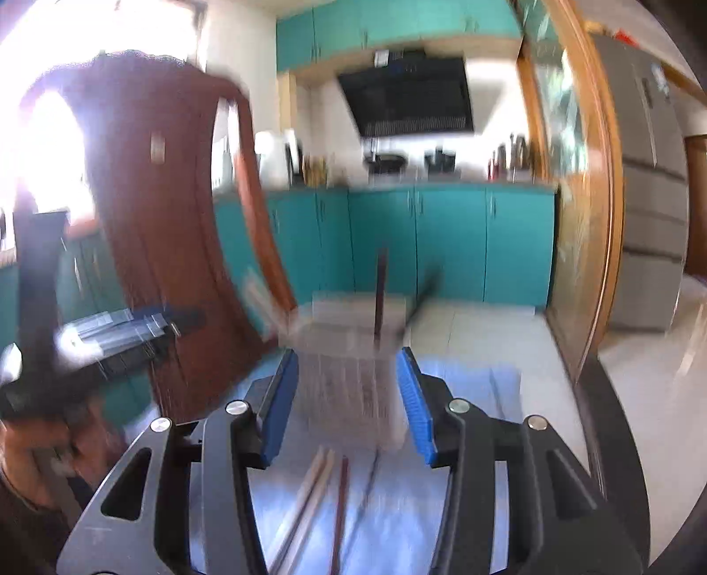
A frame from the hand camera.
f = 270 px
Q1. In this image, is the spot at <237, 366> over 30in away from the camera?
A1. No.

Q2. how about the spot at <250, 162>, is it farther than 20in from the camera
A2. No.

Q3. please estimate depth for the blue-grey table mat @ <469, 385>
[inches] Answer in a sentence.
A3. It's about 14.8in away.

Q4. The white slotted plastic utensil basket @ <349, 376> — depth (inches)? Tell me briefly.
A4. Maybe 11.0in.

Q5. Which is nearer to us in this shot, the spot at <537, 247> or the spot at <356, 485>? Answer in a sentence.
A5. The spot at <356, 485> is closest.

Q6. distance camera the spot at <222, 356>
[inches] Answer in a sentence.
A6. It's roughly 13.4in from the lens.

